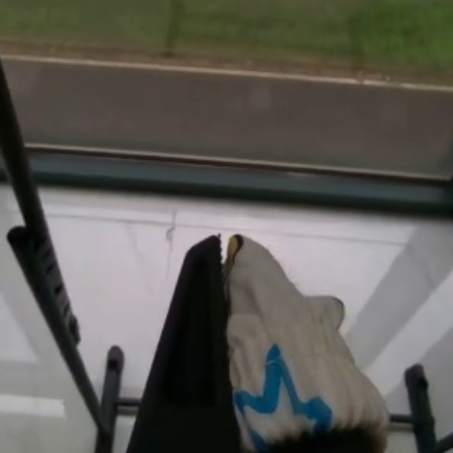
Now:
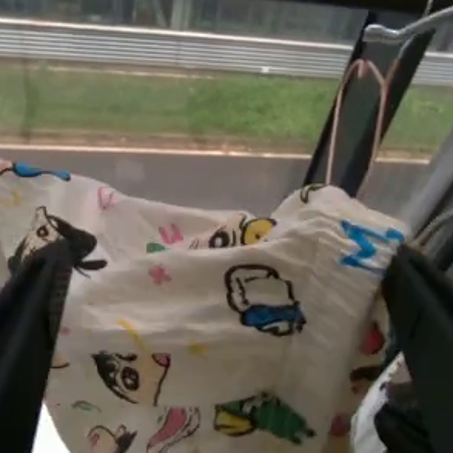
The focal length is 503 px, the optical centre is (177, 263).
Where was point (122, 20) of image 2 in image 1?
out of view
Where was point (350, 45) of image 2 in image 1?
out of view
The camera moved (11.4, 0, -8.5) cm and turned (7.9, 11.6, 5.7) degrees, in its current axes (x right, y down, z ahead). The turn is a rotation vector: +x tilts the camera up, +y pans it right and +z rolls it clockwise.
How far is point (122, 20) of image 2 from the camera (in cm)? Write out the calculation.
Same point in image 1: out of view, so can't triangulate
Estimated depth ~ 114.1 cm
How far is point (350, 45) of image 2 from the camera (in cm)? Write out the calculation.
Same point in image 1: out of view, so can't triangulate
Estimated depth ~ 127.3 cm
